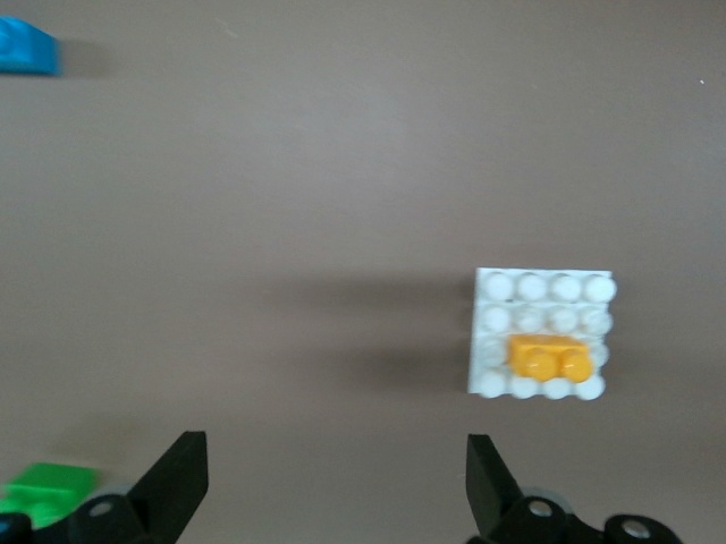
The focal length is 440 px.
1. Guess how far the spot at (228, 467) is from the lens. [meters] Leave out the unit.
0.461
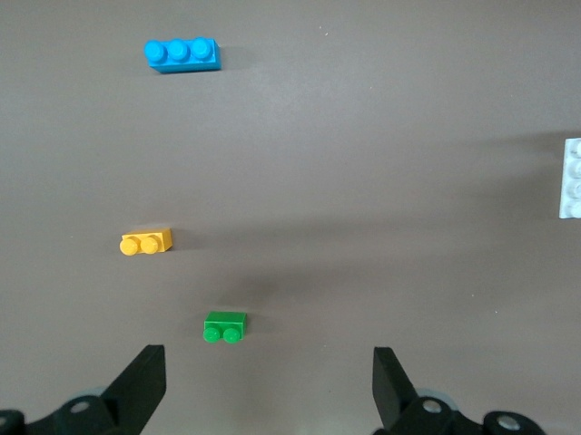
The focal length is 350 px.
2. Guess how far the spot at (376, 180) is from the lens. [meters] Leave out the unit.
0.558
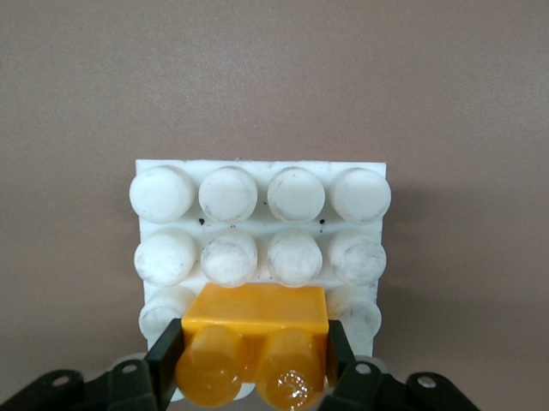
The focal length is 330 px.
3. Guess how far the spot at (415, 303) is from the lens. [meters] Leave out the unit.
0.195
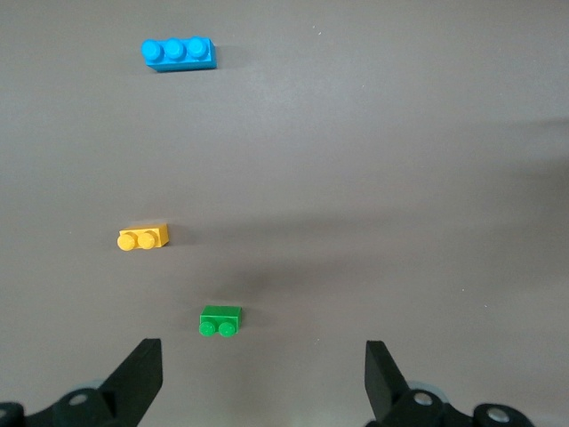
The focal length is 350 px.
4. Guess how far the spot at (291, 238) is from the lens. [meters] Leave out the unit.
0.577
